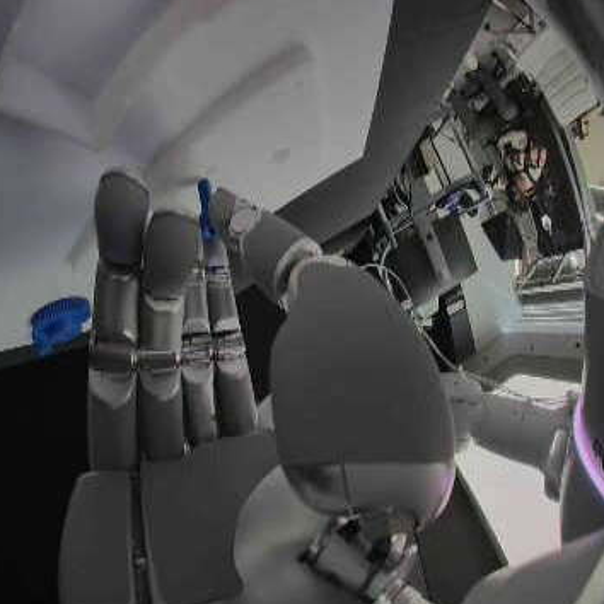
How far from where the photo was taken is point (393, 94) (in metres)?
0.153

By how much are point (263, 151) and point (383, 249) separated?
126.2 centimetres

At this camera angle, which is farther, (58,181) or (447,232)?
(447,232)

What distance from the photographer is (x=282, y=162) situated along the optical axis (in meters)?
0.158

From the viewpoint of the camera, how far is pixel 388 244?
116.5cm

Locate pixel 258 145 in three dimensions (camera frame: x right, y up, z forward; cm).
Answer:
(-2.4, 7.5, 12.4)

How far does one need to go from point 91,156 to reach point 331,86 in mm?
126

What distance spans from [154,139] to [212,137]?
29 mm

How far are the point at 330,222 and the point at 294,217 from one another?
16.6cm

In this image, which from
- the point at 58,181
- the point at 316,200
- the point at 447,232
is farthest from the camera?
the point at 447,232

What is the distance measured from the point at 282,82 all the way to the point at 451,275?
1.410 metres

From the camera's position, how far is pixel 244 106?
3.59 inches

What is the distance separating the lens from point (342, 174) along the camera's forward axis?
26.3 centimetres

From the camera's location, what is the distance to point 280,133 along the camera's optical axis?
12.6 centimetres

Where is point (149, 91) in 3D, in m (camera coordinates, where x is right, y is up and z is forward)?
(-0.052, 0.063, 0.057)

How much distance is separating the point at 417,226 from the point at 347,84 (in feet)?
4.177

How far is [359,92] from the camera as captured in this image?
12.6 cm

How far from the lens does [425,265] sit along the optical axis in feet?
3.998

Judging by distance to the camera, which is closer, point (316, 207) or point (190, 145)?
point (190, 145)

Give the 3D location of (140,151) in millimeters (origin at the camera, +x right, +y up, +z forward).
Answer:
(-70, 56, 78)

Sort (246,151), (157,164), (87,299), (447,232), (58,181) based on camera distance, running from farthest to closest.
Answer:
(447,232), (87,299), (246,151), (157,164), (58,181)

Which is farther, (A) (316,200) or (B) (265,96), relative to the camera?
(A) (316,200)

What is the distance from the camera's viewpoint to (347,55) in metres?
0.093
